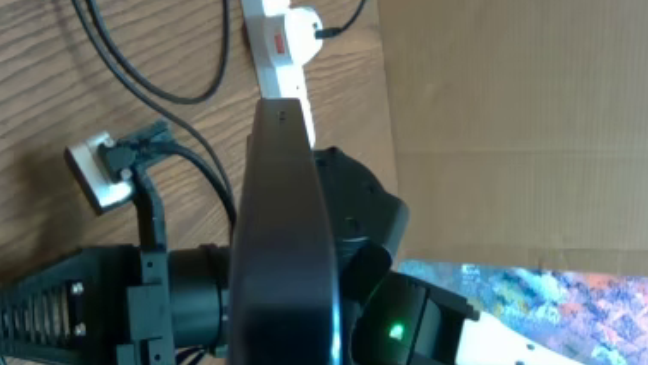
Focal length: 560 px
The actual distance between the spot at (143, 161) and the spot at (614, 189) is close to 82 cm.
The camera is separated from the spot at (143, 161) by 30 cm.
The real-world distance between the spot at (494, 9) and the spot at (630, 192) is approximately 35 cm.
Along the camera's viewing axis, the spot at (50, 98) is 34 cm out.
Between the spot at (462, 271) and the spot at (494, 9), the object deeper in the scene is the spot at (462, 271).
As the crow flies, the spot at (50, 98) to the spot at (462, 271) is 89 cm.
